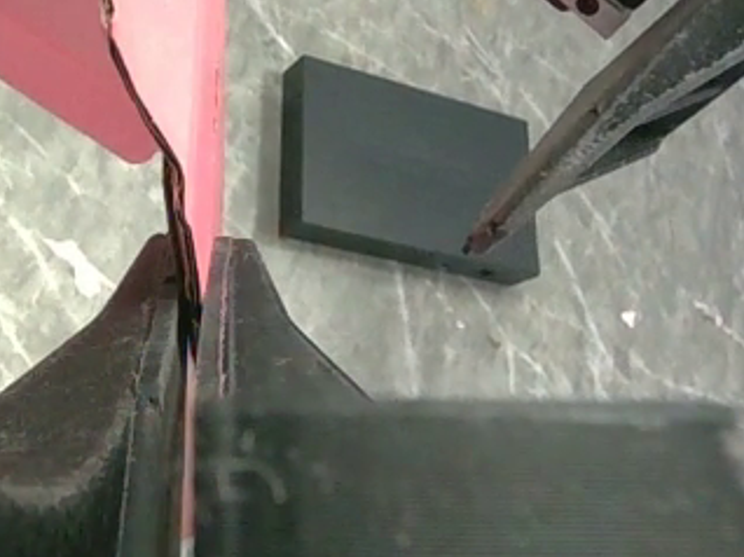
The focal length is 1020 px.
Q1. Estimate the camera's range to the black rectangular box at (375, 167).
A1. roughly 55.8 centimetres

